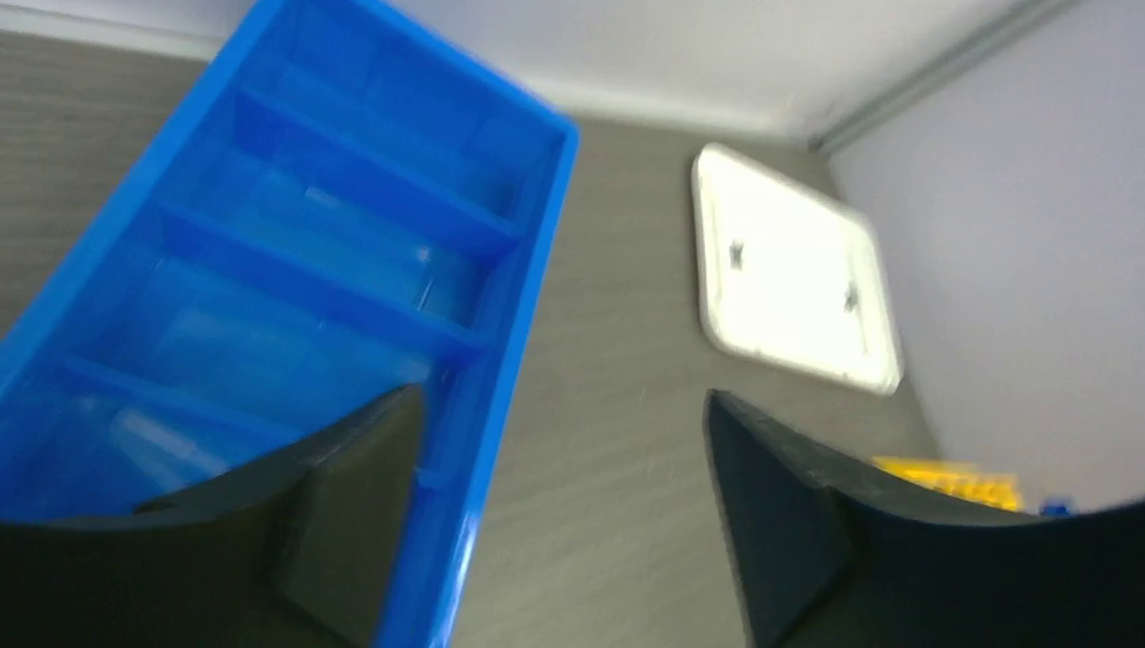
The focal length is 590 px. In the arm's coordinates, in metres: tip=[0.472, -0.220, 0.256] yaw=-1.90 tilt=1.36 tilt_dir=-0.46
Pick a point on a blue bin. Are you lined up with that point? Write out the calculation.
Blue bin: at (300, 270)
Where the gripper would land, going straight down: (353, 512)
Offset right in the image: about -0.058 m
Offset up in the image: about 0.110 m
Image right, in the arm's axes = (cos(yaw), sin(yaw)) = (cos(-1.90), sin(-1.90)) = (-0.323, -0.946)
Image up, in the arm's axes = (-sin(yaw), cos(yaw)) = (0.946, -0.323)
Move = offset right * image right + offset up * image up = -0.058 * (-0.323, -0.946) + 0.110 * (0.946, -0.323) = (0.123, 0.019) m
Target = tip + move = (0.472, -0.220) + (0.123, 0.019) = (0.595, -0.201) m
Length of the move = sqrt(0.123^2 + 0.019^2) = 0.124 m
Lined up (within 0.02 m)? 0.124 >= 0.02, so no
